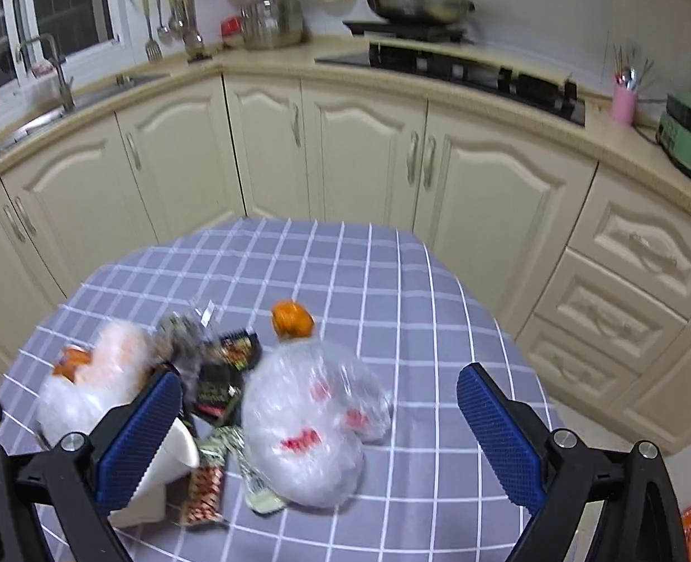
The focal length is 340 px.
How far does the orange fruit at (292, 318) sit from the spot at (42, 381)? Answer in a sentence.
The actual distance between the spot at (42, 381) and the orange fruit at (292, 318) is close to 27.9 centimetres.

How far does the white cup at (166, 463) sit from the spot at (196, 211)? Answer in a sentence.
The actual distance between the spot at (196, 211) and the white cup at (166, 463) is close to 125.0 centimetres.

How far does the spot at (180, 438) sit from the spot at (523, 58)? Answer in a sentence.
The actual distance between the spot at (523, 58) and the spot at (180, 438) is close to 126.1 centimetres.

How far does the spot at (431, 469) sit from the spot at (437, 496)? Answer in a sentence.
The actual distance between the spot at (437, 496) and the spot at (431, 469) is close to 2.1 centimetres.

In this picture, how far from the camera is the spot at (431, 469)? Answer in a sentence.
The z-distance from the camera to the spot at (431, 469) is 21.6 centimetres.

